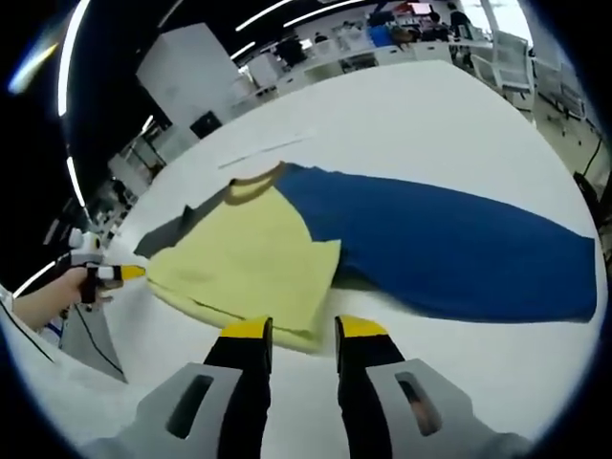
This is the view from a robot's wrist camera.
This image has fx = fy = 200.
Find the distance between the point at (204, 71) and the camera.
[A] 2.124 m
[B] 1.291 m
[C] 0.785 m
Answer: [A] 2.124 m
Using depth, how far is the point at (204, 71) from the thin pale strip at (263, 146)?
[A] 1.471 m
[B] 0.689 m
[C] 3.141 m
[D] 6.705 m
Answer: [C] 3.141 m
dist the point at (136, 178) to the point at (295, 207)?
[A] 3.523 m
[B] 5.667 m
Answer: [B] 5.667 m
